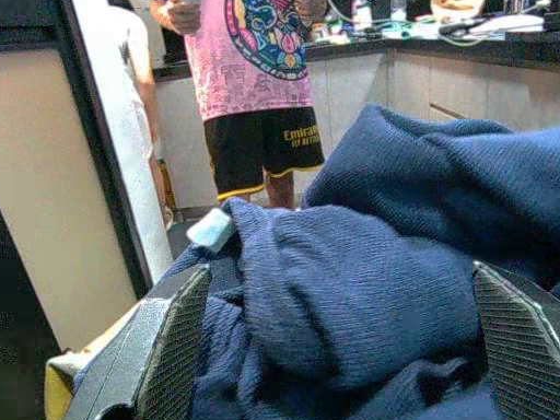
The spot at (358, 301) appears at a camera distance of ten centimetres.
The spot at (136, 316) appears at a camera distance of eight centimetres.
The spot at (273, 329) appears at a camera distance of ten centimetres.
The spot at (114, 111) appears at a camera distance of ninety-five centimetres.
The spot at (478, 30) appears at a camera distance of one hundred twenty-eight centimetres.
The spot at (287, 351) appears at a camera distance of ten centimetres.
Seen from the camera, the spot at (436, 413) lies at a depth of nine centimetres.
